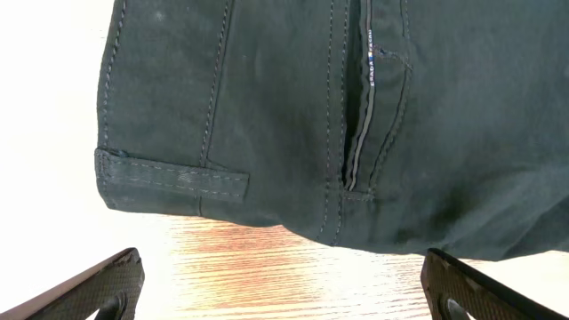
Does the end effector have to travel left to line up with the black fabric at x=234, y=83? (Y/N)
Y.
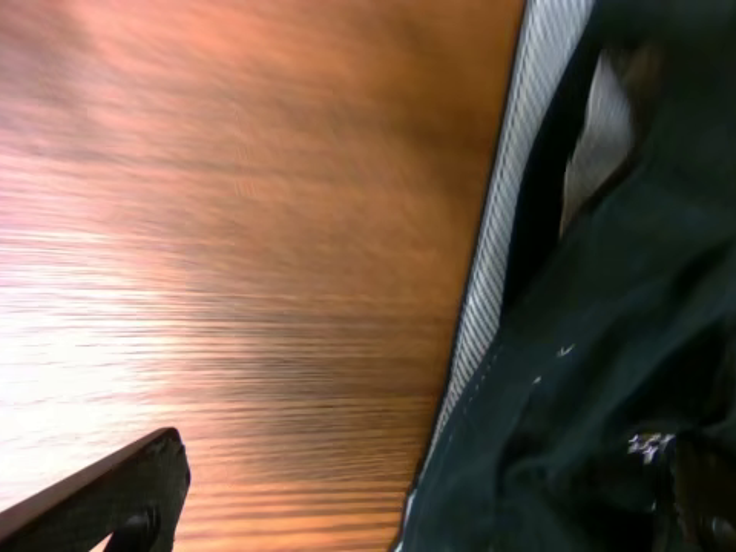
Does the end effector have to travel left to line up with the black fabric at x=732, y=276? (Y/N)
N.
